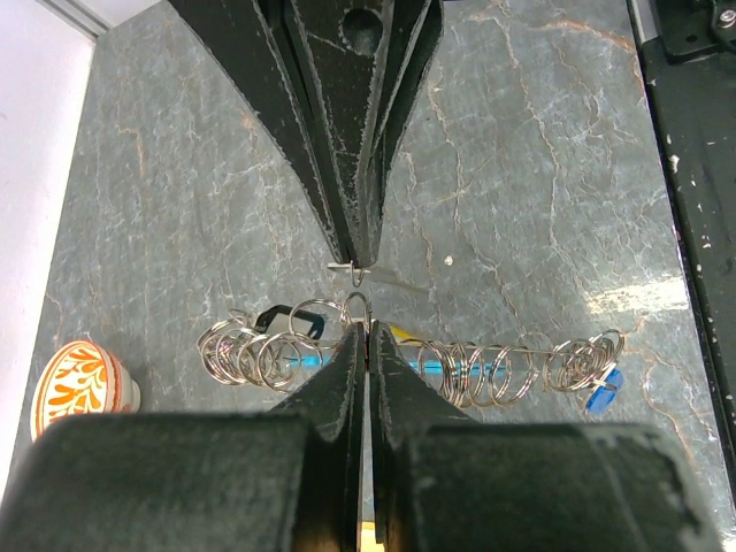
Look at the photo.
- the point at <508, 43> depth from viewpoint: 37 cm.
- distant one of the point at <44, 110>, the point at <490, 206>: The point at <44, 110>.
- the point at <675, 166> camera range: 29 cm.
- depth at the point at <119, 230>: 55 cm.
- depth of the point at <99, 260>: 55 cm.
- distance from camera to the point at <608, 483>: 3 cm.
